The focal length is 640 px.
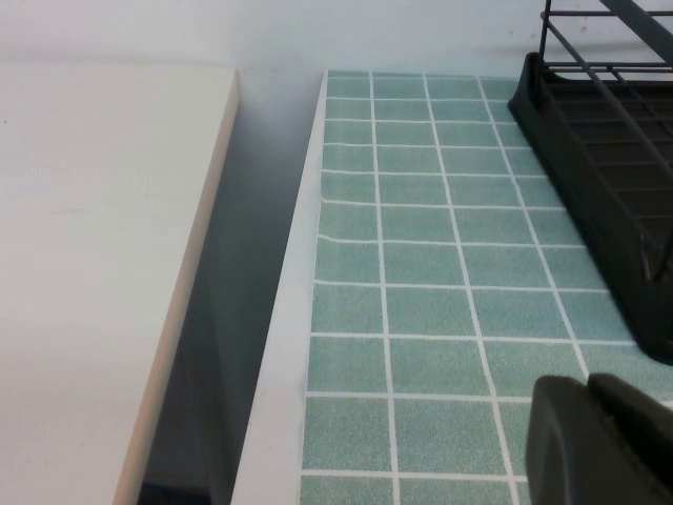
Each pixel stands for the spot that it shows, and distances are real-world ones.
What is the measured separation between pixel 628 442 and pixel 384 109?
49.2 centimetres

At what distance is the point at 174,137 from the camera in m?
0.514

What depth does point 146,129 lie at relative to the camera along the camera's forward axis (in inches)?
20.55

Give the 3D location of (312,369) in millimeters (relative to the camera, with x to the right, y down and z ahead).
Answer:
(-13, 56, 324)

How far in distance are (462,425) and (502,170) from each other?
9.44 inches

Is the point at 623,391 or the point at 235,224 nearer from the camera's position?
the point at 623,391

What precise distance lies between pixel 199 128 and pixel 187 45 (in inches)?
5.40

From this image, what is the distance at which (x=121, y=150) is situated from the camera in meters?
0.494

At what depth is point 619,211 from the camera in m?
0.376

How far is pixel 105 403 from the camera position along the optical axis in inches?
12.07

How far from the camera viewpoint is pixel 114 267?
0.385m

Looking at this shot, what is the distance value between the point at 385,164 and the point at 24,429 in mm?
300

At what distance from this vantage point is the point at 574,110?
527 millimetres

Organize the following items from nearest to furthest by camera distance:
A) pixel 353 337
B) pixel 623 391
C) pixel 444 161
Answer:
pixel 623 391 → pixel 353 337 → pixel 444 161

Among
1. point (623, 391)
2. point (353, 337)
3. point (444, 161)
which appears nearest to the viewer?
point (623, 391)

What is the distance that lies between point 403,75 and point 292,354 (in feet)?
1.212

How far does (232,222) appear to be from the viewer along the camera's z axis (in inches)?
29.07

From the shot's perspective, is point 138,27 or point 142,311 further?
point 138,27

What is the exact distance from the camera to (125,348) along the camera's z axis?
335 mm

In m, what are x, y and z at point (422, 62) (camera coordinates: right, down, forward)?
(0.079, -0.187, 0.611)

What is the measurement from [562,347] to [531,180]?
0.554 feet

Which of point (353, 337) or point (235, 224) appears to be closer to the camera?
point (353, 337)

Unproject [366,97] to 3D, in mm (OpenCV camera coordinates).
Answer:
(25, -145, 575)
